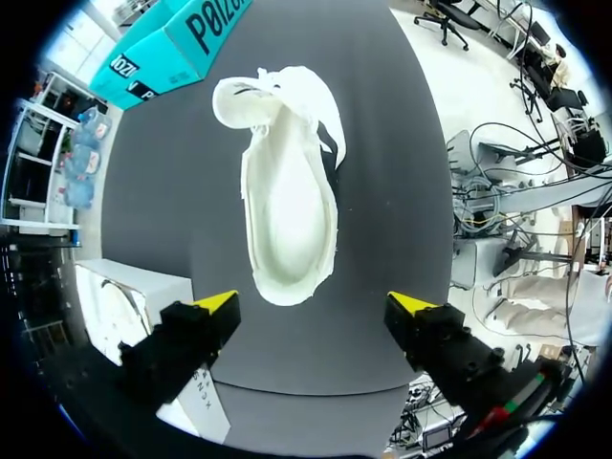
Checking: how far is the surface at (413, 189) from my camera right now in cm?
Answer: around 25.3 cm
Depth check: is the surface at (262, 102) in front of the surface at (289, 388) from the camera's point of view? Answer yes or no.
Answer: yes
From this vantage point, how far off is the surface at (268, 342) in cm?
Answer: around 25.1 cm
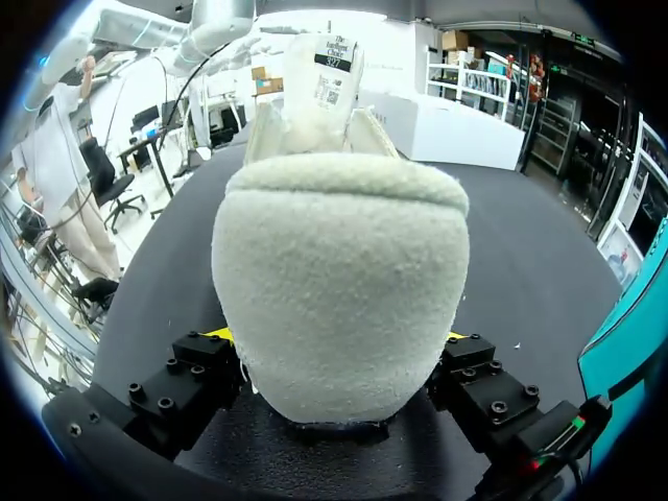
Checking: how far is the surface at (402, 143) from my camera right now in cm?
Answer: around 35.2 cm
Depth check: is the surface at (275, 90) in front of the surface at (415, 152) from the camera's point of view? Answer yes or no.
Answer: no
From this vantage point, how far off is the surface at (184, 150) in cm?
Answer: around 160.1 cm
